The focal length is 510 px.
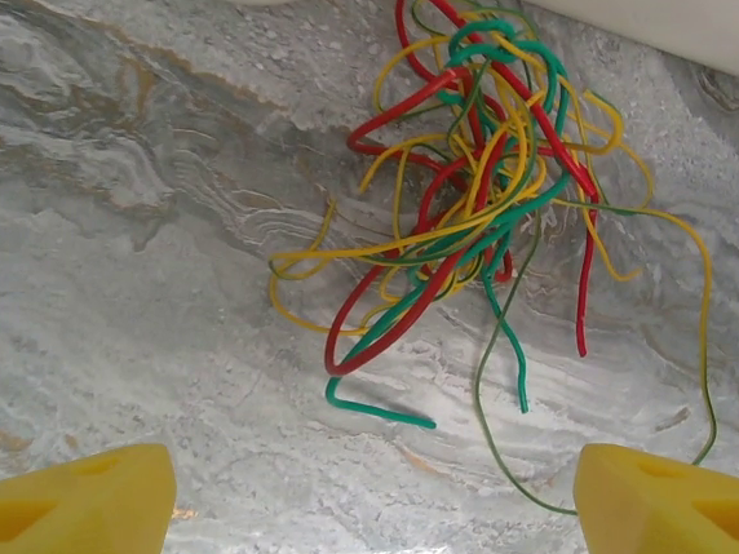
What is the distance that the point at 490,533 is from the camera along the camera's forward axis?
203 mm

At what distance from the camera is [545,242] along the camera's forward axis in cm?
22.3

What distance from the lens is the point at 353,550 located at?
182mm

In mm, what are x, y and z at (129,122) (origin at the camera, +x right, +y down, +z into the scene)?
(-79, -51, 165)

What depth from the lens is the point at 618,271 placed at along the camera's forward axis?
0.237 metres

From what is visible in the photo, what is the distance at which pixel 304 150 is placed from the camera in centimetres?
18.6

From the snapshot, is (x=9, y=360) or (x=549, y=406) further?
(x=549, y=406)

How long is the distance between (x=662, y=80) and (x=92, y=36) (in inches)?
10.13

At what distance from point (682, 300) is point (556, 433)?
0.327ft

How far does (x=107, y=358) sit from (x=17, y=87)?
88 millimetres

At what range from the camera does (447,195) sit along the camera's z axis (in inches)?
8.11

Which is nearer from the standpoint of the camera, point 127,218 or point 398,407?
point 127,218

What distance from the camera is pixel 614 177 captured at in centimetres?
24.0

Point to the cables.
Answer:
[477,204]

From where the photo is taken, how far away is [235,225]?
0.175 m

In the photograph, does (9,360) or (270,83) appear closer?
(9,360)

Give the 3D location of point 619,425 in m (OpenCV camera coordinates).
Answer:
(0.115, 0.068, 0.231)

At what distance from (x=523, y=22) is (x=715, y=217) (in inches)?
5.67
